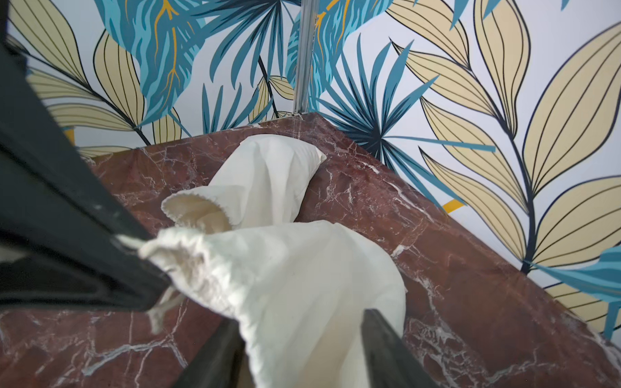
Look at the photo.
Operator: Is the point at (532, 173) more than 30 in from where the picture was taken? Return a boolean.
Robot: False
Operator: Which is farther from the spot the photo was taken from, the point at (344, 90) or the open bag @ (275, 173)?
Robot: point at (344, 90)
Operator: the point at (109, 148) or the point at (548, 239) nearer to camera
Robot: point at (548, 239)
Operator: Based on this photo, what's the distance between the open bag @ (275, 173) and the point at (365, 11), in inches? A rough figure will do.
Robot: 16
